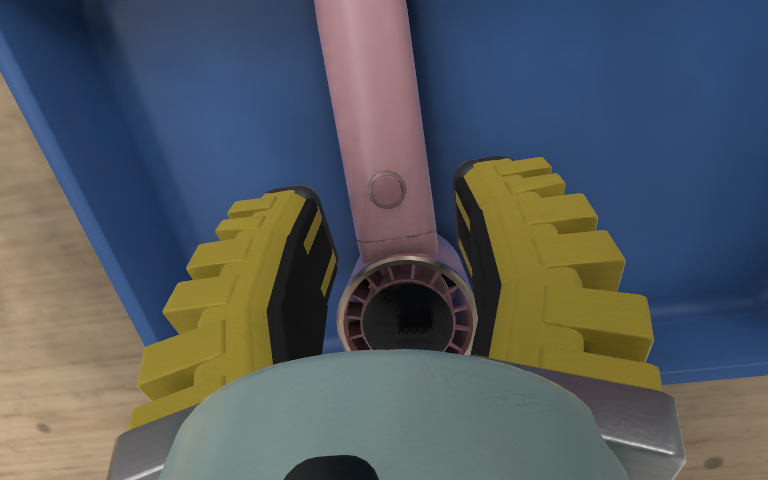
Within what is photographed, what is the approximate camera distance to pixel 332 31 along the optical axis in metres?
0.129

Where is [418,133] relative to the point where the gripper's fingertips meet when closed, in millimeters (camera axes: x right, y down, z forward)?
(10, -36, 19)

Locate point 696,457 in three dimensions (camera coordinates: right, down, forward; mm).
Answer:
(197, 137, 252)

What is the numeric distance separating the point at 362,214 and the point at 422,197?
22mm

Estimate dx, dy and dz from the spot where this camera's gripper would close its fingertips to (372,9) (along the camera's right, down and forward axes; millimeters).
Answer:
(-6, -71, 7)

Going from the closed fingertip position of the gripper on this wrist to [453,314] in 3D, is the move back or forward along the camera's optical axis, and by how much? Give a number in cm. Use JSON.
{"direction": "forward", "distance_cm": 2.7}

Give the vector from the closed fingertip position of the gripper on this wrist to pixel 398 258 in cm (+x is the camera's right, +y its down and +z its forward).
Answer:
(0.3, 0.8, 2.3)

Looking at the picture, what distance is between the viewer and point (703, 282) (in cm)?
19.6

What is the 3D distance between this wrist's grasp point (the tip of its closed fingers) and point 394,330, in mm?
46

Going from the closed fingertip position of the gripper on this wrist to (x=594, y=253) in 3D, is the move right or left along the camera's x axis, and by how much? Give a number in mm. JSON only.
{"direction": "right", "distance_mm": 37}

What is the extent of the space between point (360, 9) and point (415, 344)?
115 mm

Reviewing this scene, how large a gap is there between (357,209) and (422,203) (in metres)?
0.023

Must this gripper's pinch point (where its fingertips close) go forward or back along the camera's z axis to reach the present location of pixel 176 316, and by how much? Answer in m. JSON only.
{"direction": "back", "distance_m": 0.034}

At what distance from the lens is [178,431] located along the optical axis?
0.056 meters

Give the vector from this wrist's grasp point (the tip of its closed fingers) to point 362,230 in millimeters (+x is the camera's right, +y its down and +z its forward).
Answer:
(-10, -2, 27)

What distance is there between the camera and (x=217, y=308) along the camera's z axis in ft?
0.270

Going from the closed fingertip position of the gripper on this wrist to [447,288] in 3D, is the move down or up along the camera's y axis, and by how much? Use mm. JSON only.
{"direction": "down", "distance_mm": 21}

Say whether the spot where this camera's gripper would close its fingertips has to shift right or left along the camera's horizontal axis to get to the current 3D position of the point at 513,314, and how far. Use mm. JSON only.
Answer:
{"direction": "right", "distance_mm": 20}

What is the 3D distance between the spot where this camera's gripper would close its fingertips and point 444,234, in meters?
0.077

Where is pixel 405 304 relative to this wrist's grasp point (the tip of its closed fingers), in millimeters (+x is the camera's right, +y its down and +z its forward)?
(6, 24, 27)
